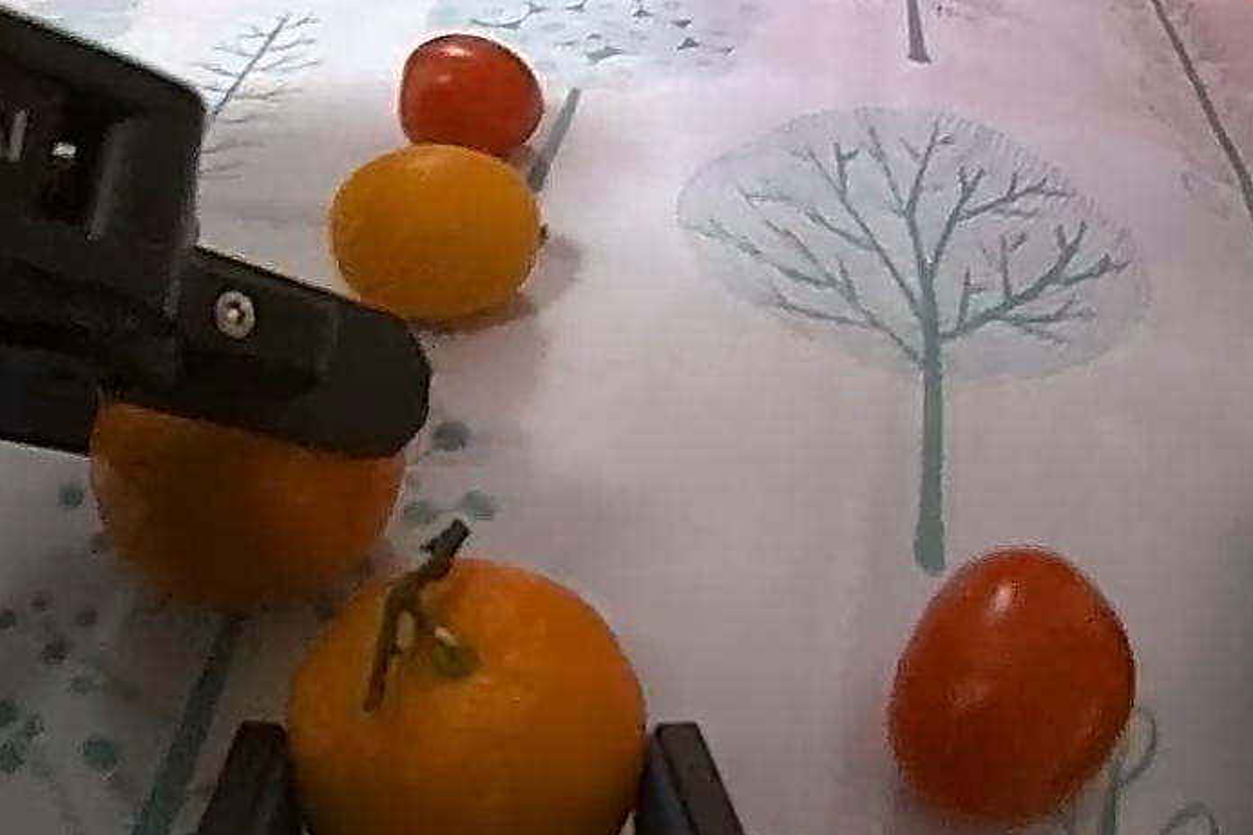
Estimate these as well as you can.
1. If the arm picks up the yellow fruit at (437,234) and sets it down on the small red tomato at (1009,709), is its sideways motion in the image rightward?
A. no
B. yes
B. yes
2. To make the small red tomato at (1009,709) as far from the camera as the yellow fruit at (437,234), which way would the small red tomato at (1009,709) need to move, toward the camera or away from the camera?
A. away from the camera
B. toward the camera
A. away from the camera
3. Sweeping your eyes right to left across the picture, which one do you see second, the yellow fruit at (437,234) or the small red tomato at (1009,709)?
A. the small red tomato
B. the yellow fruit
B. the yellow fruit
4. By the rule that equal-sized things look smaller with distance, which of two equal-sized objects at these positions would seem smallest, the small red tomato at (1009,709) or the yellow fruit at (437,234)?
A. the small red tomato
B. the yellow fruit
B. the yellow fruit
